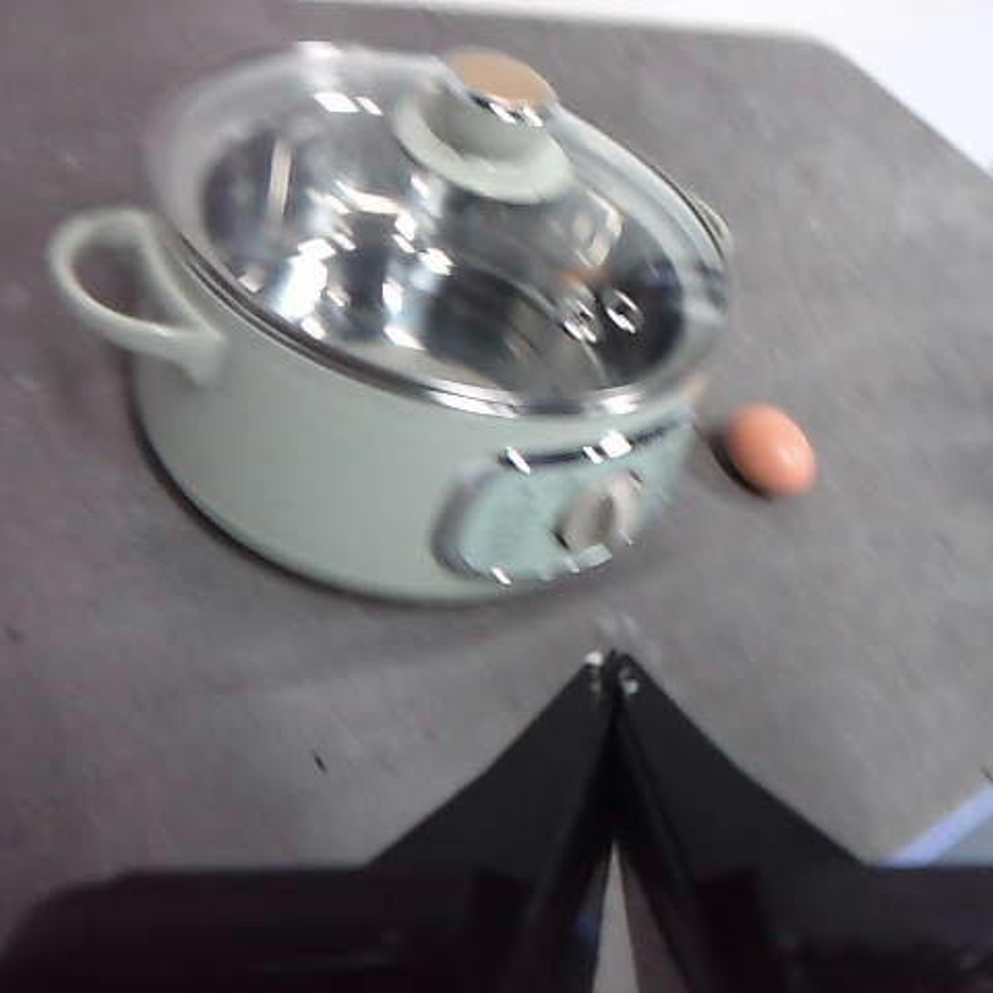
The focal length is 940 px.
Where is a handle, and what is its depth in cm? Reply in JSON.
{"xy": [185, 342], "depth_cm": 31.6}
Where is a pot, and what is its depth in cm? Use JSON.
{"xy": [354, 408], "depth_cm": 31.6}
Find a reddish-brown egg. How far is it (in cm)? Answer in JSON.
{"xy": [768, 445], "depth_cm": 54.4}
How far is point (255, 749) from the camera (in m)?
0.354
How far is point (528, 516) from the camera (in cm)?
35.5
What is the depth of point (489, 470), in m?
0.333
